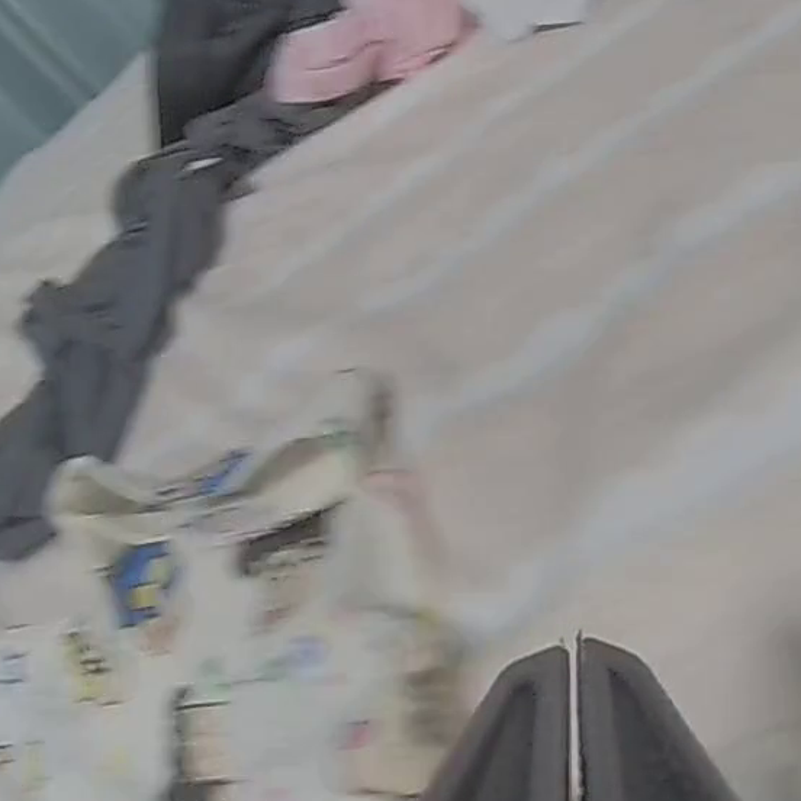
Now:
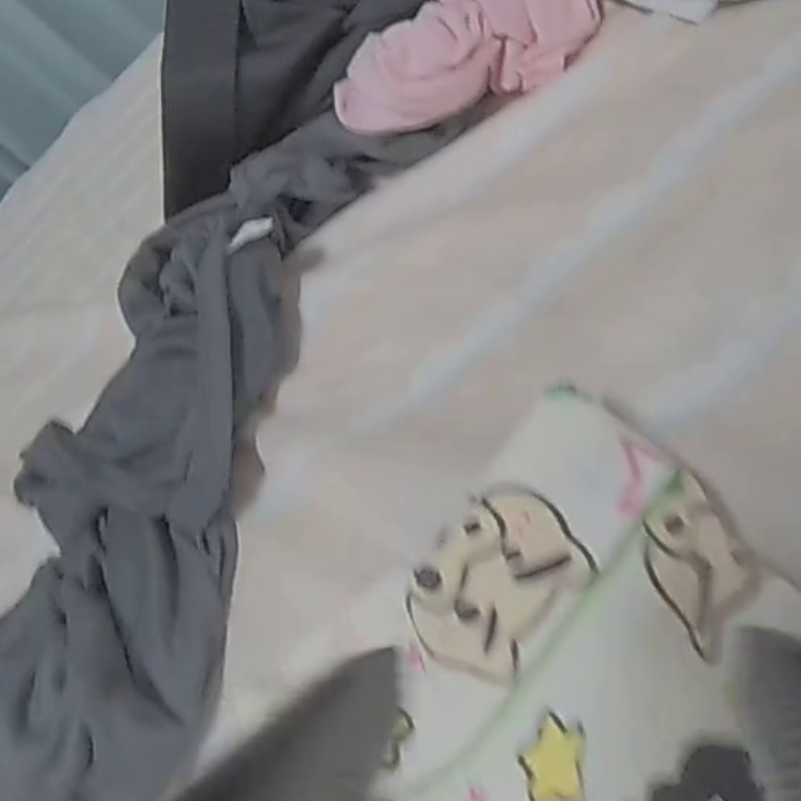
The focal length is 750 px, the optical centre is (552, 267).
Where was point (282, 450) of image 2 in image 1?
[189, 316]
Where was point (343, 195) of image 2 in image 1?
[273, 145]
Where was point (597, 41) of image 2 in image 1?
[456, 47]
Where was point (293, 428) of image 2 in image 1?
[199, 303]
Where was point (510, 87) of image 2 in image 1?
[390, 77]
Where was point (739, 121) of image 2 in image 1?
[500, 118]
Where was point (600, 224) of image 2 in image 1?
[398, 183]
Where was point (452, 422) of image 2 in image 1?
[277, 304]
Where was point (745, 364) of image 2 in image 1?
[425, 280]
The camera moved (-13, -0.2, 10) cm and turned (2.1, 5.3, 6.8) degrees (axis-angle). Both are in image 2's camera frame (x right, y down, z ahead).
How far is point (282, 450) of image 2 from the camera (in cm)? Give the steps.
Match in image 1: (189, 316)
Lens distortion: too large to triangulate
Depth: about 27.2 cm
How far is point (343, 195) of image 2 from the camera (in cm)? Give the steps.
Match in image 1: (273, 145)
Lens distortion: too large to triangulate
Depth: about 33.9 cm
